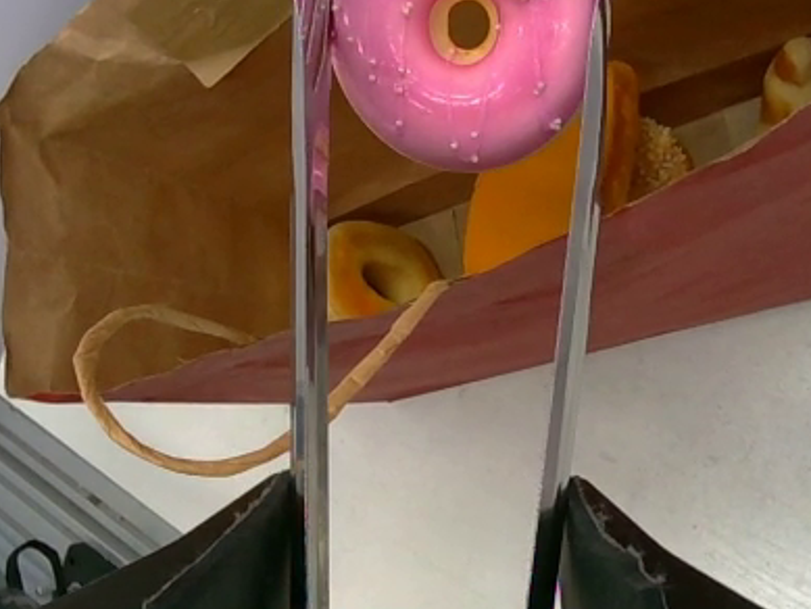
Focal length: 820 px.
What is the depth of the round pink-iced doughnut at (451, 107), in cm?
14.9
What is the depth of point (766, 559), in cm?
43.6
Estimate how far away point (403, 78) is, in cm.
14.8
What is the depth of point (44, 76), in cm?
31.0
